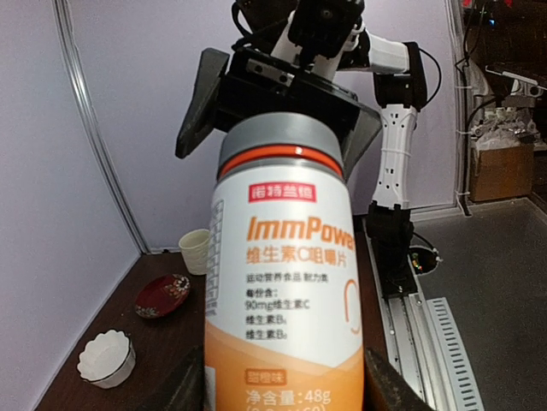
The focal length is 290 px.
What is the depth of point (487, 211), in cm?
65.2
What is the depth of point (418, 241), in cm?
63.2
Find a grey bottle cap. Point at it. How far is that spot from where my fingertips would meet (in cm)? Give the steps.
Where the fingertips would meet: at (284, 363), depth ≈ 9.3 cm
Grey bottle cap: at (270, 128), depth ≈ 9.5 cm
Ahead = object depth - fingertip depth = 9.5 - 9.3 = 0.2 cm
Right of the fingertips ≈ -0.5 cm
Down from the fingertips ≈ -8.2 cm
Straight-line distance = √(ahead² + right² + down²) = √(0.2² + (-0.5)² + (-8.2)²) = 8.2 cm
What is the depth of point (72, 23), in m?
0.584
